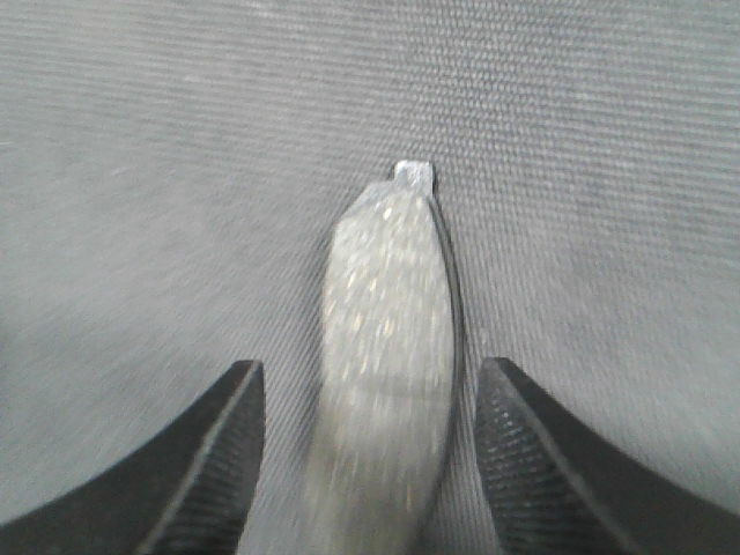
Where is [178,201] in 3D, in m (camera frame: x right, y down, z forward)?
(-0.059, -0.018, 0.180)

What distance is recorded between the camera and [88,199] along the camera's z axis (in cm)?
18.7

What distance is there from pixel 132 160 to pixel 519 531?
0.154 m

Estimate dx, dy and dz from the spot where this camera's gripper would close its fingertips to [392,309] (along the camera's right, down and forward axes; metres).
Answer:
(0.006, -0.016, 0.030)

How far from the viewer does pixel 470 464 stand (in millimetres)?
159

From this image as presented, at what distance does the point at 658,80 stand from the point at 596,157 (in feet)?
0.081

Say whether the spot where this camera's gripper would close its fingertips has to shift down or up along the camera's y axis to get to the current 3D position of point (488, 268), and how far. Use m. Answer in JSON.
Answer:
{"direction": "up", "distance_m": 0.027}

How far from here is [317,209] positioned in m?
0.169

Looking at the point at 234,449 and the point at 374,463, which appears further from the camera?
the point at 374,463

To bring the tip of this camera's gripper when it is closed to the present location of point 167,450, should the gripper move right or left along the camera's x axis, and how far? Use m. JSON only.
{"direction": "left", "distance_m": 0.028}

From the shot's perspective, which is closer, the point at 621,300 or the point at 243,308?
the point at 621,300

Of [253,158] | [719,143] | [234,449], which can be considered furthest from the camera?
[253,158]

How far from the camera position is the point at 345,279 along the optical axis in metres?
0.155

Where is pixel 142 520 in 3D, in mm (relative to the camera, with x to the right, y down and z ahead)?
(-25, 29, 64)

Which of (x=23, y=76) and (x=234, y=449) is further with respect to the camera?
(x=23, y=76)

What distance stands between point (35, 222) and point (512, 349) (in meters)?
0.158

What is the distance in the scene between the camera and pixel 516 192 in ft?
0.514

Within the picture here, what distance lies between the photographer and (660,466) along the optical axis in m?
0.147

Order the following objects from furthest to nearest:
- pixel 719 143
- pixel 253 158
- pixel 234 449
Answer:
pixel 253 158, pixel 719 143, pixel 234 449

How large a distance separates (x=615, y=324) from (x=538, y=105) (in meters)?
0.062

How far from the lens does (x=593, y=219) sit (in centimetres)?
15.2

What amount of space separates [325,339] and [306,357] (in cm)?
1.6

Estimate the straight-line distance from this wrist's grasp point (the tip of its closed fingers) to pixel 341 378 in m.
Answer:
0.035

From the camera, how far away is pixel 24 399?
191 mm

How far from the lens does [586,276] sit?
153mm

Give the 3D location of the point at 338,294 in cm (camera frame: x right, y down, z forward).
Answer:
(-0.8, 1.0, 15.5)

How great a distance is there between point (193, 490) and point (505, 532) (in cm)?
5.7
